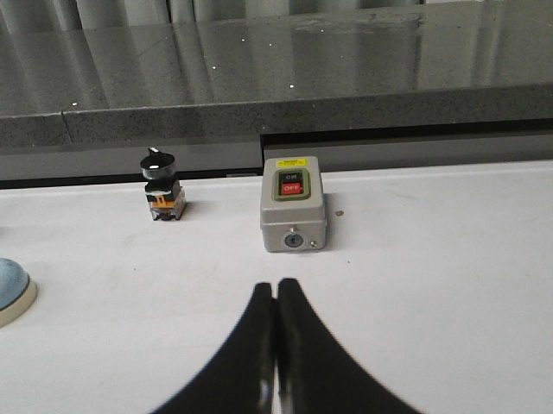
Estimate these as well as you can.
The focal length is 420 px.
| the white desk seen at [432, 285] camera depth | 13.5 inches. |
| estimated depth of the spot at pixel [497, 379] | 10.6 inches. |
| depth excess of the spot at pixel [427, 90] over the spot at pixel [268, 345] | 14.8 inches. |
